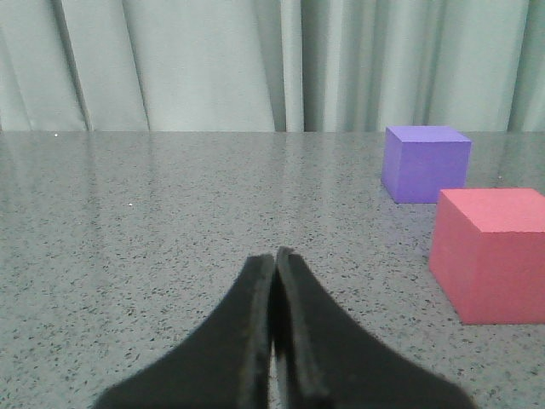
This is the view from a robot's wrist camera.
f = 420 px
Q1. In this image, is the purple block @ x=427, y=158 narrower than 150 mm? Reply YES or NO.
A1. YES.

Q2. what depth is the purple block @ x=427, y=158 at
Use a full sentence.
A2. The image puts the purple block @ x=427, y=158 at a depth of 376 mm.

